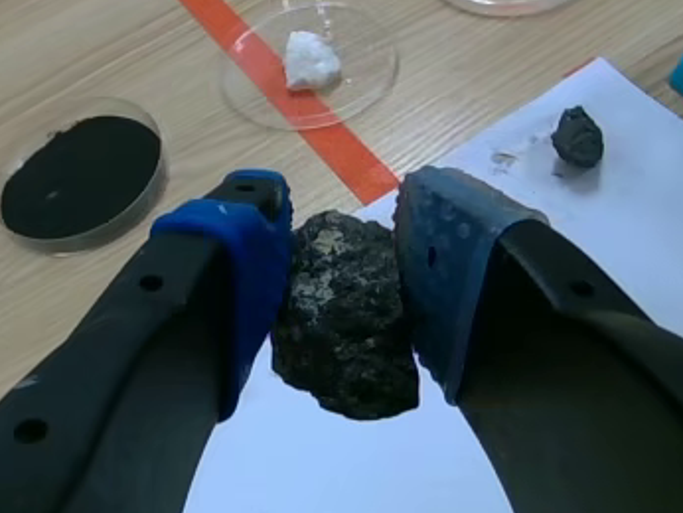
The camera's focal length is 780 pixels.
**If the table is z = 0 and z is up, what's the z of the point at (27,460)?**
It's 21.1 centimeters up.

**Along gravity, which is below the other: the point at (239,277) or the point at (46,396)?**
The point at (239,277) is lower.

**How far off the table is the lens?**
It's 27.8 centimeters up.

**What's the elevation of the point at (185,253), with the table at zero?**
Its height is 19.0 centimeters.

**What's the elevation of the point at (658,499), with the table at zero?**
It's 19.0 centimeters up.

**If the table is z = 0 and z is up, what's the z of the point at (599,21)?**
It's 0.0 centimeters up.

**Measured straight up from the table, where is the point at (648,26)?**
Its height is 0.0 centimeters.

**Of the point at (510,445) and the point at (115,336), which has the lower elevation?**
It's the point at (510,445).

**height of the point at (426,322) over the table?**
Its height is 15.8 centimeters.

